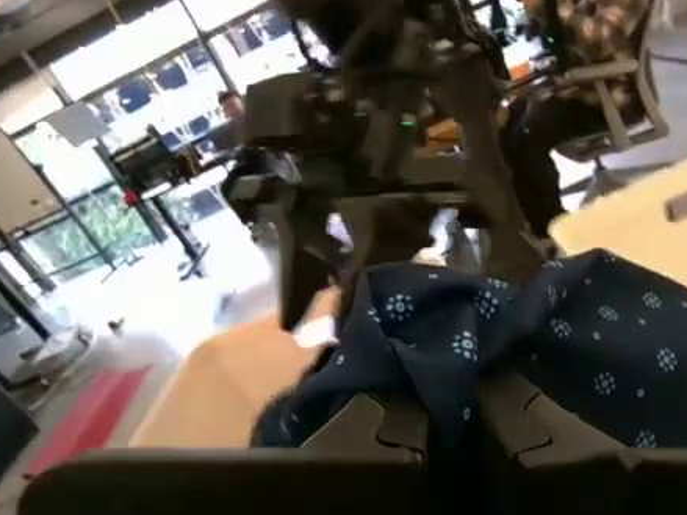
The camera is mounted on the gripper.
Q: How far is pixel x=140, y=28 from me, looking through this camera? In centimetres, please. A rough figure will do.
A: 403 cm
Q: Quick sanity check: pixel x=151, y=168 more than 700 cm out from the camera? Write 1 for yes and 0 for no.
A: 0
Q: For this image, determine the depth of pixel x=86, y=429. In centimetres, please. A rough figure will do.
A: 275 cm
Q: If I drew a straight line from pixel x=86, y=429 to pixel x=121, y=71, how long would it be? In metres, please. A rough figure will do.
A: 2.77 m
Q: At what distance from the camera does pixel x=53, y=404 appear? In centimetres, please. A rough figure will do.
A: 324 cm
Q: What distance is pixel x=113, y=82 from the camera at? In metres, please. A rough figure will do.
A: 4.14 m
